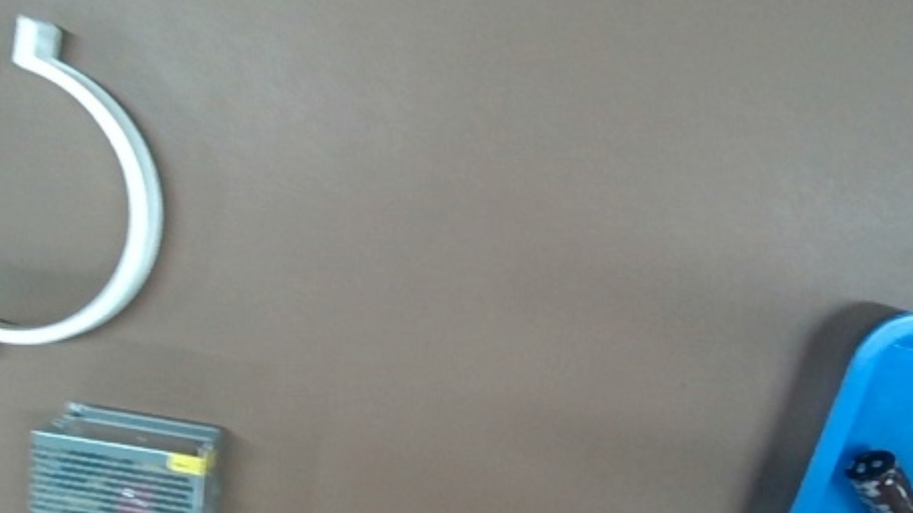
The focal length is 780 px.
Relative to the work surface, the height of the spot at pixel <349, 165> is 0 millimetres.
